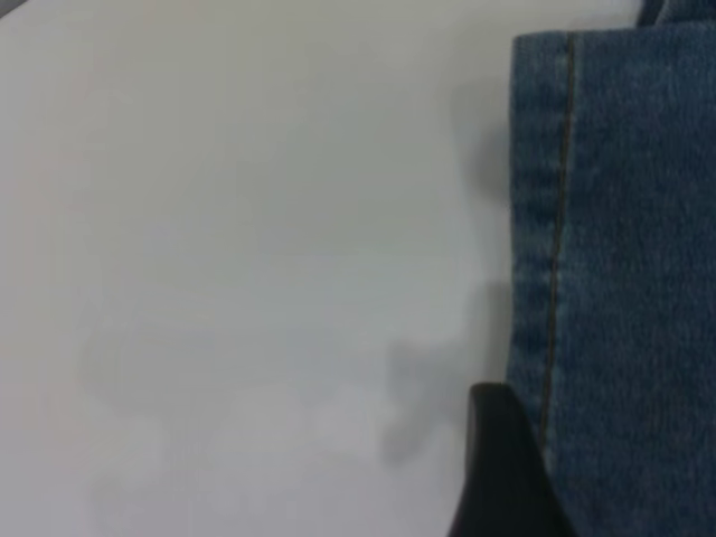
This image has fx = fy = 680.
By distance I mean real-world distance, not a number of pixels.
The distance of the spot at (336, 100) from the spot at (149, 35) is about 3.0 inches.
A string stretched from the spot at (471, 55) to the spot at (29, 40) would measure 6.6 inches.
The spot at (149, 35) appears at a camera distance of 9.6 inches.
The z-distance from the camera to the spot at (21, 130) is 10.3 inches.
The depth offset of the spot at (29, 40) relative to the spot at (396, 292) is 1.8 inches.
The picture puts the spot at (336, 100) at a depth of 8.6 inches.
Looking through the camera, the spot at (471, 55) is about 8.3 inches away.
